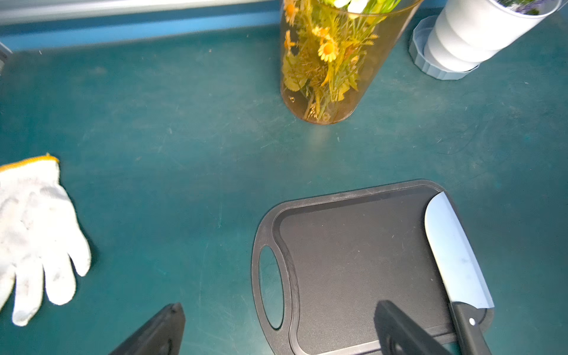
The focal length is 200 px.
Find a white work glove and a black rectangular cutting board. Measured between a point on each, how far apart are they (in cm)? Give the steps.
White work glove: at (44, 216), depth ≈ 26.9 cm
Black rectangular cutting board: at (348, 242), depth ≈ 28.3 cm
Gap across the image ≈ 41.7 cm
Depth gap = 28.3 - 26.9 = 1.4 cm
Total distance = √(gap across the image² + depth gap²) = √(41.7² + 1.4²) = 41.7 cm
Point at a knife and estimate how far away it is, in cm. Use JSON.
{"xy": [460, 271], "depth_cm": 27.4}
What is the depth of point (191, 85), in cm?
34.9
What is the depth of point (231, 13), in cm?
36.8
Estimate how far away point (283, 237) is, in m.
0.281
